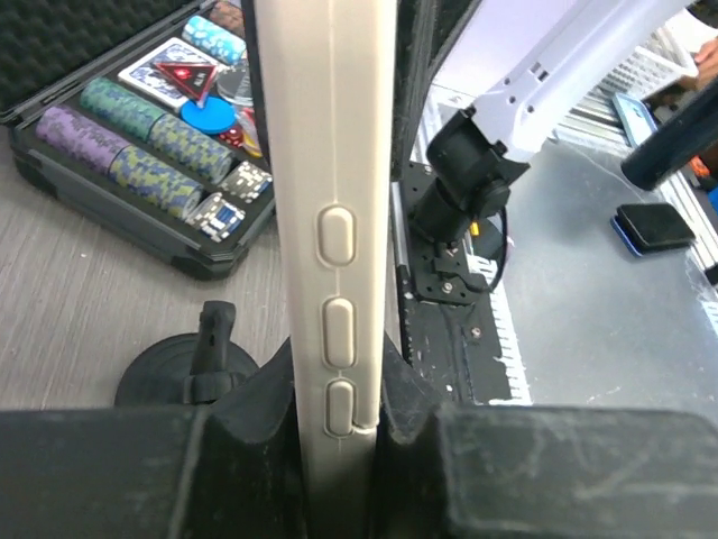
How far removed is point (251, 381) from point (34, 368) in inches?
13.05

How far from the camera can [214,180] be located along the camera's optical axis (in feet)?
1.42

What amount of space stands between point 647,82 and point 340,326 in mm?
1121

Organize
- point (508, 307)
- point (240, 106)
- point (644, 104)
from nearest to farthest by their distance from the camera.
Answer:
point (240, 106) → point (508, 307) → point (644, 104)

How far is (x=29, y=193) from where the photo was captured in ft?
1.36

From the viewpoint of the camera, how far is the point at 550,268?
61.2 centimetres

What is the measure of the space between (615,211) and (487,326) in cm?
36.7

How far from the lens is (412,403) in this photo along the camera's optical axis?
84mm

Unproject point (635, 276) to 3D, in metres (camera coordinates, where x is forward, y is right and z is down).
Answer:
(0.670, 0.378, 0.010)

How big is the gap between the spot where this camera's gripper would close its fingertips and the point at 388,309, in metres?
0.34

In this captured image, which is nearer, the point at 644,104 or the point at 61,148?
the point at 61,148

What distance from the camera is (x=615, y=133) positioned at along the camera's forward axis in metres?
0.89

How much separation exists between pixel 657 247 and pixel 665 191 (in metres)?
0.19

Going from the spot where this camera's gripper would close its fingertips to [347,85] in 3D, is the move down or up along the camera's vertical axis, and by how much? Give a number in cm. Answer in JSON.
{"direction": "up", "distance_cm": 3.7}

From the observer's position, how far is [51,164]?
379 mm

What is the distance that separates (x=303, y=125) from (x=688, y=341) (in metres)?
0.74

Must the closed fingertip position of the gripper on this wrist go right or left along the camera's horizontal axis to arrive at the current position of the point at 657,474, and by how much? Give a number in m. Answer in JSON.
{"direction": "right", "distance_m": 0.027}

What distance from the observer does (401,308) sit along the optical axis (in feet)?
1.63

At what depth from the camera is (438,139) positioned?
46.1cm

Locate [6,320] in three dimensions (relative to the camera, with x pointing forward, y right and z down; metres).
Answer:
(0.352, -0.264, 0.038)

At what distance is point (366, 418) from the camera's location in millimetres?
77

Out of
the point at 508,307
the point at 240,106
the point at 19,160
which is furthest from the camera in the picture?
the point at 508,307

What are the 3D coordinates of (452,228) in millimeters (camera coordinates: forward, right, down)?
(526, 101, -44)

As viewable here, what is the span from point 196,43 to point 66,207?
0.733ft

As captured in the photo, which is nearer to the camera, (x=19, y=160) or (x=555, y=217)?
(x=19, y=160)

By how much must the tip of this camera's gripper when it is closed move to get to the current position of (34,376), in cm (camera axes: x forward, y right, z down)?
(19.0, -22.6, 5.8)

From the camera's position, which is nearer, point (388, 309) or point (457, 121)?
point (457, 121)
